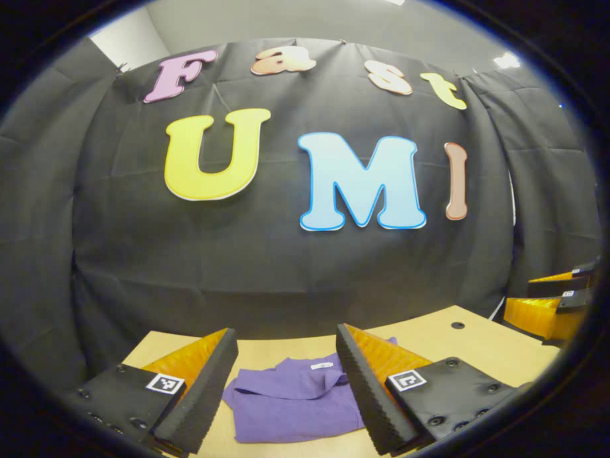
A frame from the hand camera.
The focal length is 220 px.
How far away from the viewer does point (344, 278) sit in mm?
about 589 millimeters
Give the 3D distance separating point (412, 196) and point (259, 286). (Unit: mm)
about 553 millimeters
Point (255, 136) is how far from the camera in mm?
about 578 millimeters
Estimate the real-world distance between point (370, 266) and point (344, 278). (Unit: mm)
about 87 millimeters
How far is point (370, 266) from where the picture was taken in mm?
about 597 millimeters
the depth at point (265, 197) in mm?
about 568 millimeters
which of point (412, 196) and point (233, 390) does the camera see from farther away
point (412, 196)
